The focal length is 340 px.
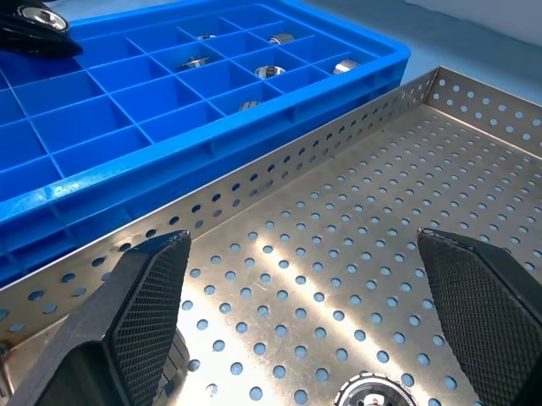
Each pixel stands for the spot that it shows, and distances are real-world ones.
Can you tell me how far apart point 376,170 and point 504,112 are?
150mm

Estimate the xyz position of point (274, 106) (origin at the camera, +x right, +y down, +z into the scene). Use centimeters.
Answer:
(0.6, -7.0, 24.5)

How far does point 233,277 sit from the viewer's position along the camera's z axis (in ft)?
0.702

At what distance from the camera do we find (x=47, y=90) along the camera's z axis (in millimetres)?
274

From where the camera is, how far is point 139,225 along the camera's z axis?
18.8cm

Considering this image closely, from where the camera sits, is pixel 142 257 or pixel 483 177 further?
pixel 483 177

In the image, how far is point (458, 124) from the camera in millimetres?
351

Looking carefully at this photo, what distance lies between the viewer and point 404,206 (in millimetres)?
263

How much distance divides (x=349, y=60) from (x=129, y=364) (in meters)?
0.366

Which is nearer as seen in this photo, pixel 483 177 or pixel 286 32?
pixel 483 177

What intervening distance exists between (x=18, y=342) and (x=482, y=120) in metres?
0.422

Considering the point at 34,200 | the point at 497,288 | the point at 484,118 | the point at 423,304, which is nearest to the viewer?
the point at 497,288

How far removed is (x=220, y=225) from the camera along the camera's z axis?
0.240 m

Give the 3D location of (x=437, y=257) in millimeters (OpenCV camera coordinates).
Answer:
(47, 15, 91)

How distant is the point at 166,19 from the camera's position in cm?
37.7

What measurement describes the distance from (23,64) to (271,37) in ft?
0.823

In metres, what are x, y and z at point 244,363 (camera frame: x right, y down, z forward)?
(-0.012, 0.087, 0.178)

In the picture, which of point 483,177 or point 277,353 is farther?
point 483,177

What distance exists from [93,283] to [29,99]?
0.179m

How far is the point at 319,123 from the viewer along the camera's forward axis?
0.292 m

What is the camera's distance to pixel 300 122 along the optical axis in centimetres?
26.8

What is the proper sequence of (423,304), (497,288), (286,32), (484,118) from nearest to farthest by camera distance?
1. (497,288)
2. (423,304)
3. (484,118)
4. (286,32)

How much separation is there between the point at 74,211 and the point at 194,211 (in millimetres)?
68
